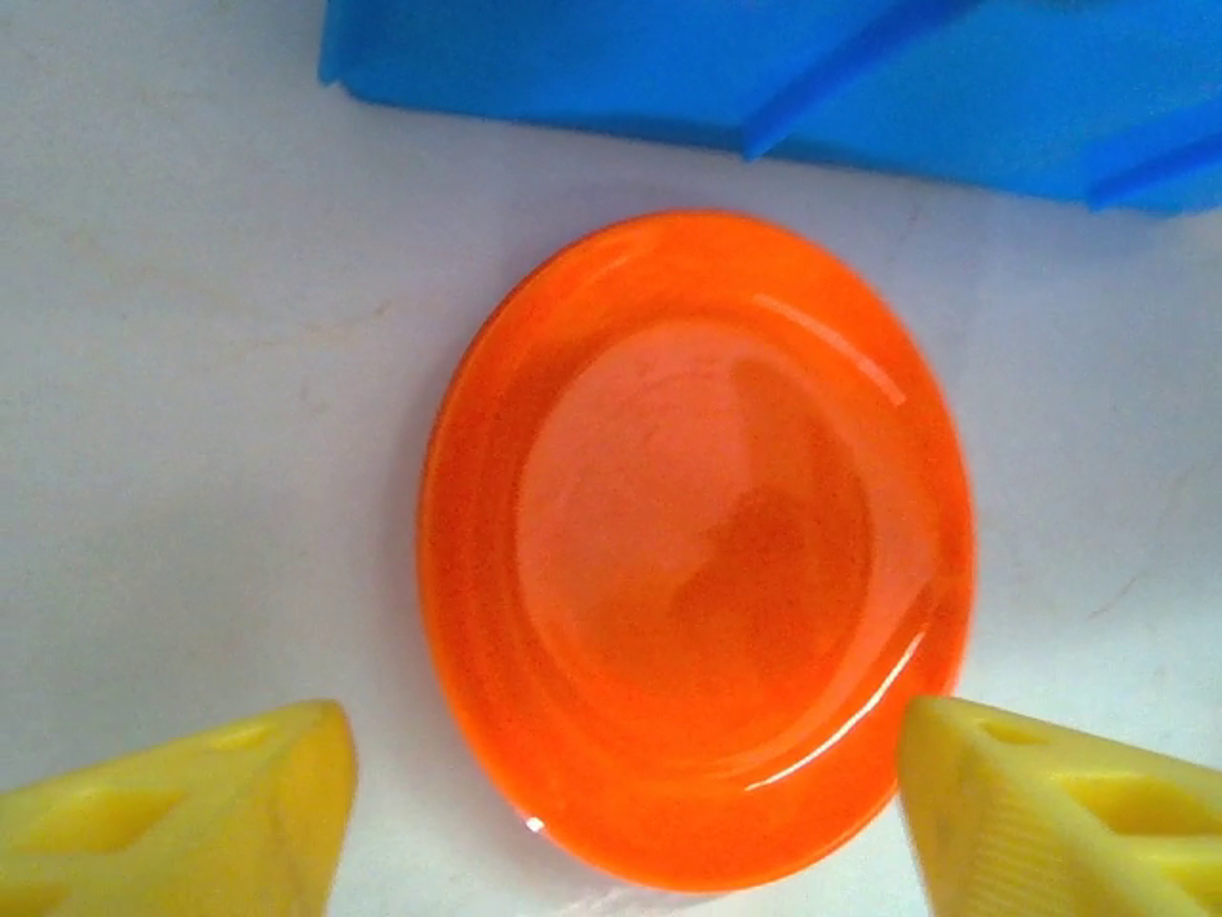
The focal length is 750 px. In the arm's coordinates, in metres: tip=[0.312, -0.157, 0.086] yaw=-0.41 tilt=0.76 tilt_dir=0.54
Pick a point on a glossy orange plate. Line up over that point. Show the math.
Glossy orange plate: at (697, 545)
Going straight down, the gripper lands at: (481, 680)
Gap right in the image ≈ 0.054 m
Gap up in the image ≈ 0.026 m
Image right, in the arm's axes = (cos(yaw), sin(yaw)) = (cos(-0.41), sin(-0.41)) = (0.917, -0.399)
Image up, in the arm's axes = (-sin(yaw), cos(yaw)) = (0.399, 0.917)
Move = gap right × image right + gap up × image up = 0.054 × (0.917, -0.399) + 0.026 × (0.399, 0.917) = (0.060, 0.002) m
New position = tip + move = (0.312, -0.157) + (0.060, 0.002) = (0.372, -0.155) m
Length of the move = √(0.060² + 0.002²) = 0.060 m
Lined up already (within 0.02 m)? 0.060 ≥ 0.02, so no
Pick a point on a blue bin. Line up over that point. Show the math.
Blue bin: at (764, 77)
Going straight down, the gripper lands at: (481, 680)
Gap right in the image ≈ 0.049 m
Gap up in the image ≈ 0.121 m
Image right, in the arm's axes = (cos(yaw), sin(yaw)) = (cos(-0.41), sin(-0.41)) = (0.917, -0.399)
Image up, in the arm's axes = (-sin(yaw), cos(yaw)) = (0.399, 0.917)
Move = gap right × image right + gap up × image up = 0.049 × (0.917, -0.399) + 0.121 × (0.399, 0.917) = (0.093, 0.091) m
New position = tip + move = (0.312, -0.157) + (0.093, 0.091) = (0.405, -0.066) m
Length of the move = √(0.093² + 0.091²) = 0.130 m
Lined up already (within 0.02 m)? 0.130 ≥ 0.02, so no
